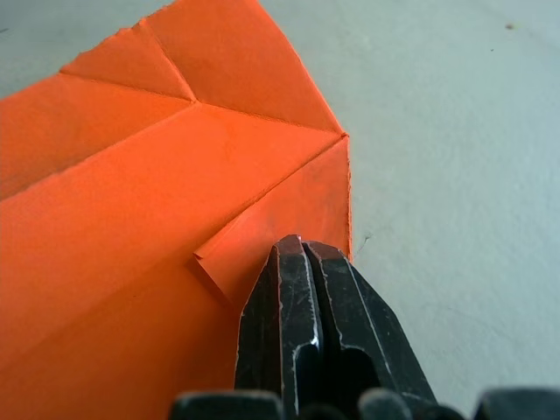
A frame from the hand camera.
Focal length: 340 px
The point at column 348, row 313 — depth, in centimeters?
Answer: 6.4 centimetres
Estimate how far from the lens the point at column 83, row 73 is. Use centimeters.
Answer: 13.5 centimetres
Compute the depth difference, the point at column 546, row 147 minus the point at column 377, row 304. Use centimeters.
Answer: 6.3 centimetres
Is the point at column 337, row 215 located more distant from the camera compared to the point at column 117, row 335? (Y/N)
Answer: Y
I want to know how far the point at column 499, row 359 is from the camera. Use centimeters.
Answer: 9.6 centimetres
How far apart, point to point, are the point at column 499, row 359 and the point at column 377, row 304, in centimeters?
Answer: 5.6 centimetres
